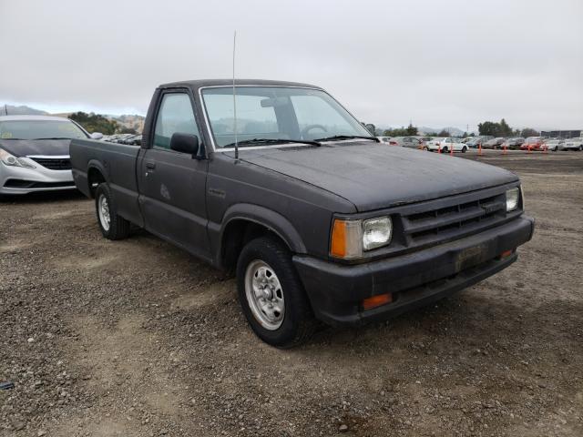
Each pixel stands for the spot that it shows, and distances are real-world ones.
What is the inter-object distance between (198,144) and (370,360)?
78.1 inches

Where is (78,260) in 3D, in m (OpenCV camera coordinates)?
(-2.35, 0.47, 4.82)

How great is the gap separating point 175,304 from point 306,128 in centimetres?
193

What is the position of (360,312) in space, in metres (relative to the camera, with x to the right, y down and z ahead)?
(0.39, 0.53, 2.47)

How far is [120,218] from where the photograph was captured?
5328 millimetres

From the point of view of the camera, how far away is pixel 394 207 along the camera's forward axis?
98.1 inches

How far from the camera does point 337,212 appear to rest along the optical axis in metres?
2.36

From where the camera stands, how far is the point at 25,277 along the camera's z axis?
14.1 ft

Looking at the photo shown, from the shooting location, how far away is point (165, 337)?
3182 millimetres

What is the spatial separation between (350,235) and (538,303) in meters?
2.22

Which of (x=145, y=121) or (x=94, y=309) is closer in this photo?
(x=94, y=309)

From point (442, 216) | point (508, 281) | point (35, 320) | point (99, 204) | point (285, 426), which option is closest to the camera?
point (285, 426)

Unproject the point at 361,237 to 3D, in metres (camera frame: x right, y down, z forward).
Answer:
(0.38, 0.10, 2.37)

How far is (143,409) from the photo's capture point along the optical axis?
2.42m

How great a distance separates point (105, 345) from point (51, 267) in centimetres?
200

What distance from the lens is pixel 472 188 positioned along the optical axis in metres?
2.89

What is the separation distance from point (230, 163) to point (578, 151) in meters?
43.2

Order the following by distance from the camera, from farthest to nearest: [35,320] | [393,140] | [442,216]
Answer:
[393,140], [35,320], [442,216]

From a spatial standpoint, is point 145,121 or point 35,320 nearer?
point 35,320

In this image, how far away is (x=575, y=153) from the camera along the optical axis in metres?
33.6

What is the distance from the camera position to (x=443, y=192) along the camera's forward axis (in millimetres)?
2701

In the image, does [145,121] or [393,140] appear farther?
[393,140]

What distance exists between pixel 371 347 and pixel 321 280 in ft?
2.88
